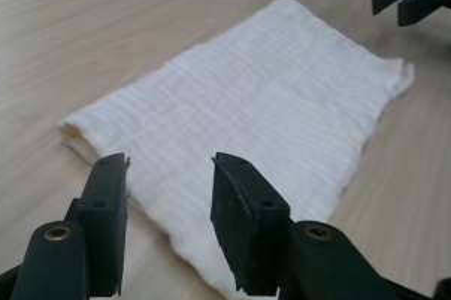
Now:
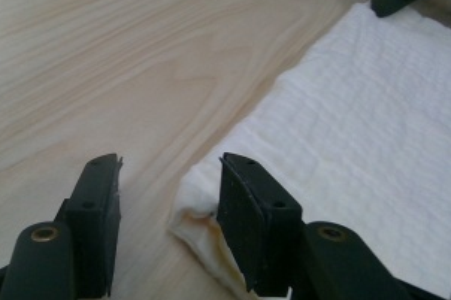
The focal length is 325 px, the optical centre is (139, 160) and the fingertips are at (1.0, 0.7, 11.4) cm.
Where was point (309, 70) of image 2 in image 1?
[189, 55]
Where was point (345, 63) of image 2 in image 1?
[221, 49]
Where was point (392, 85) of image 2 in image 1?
[259, 63]
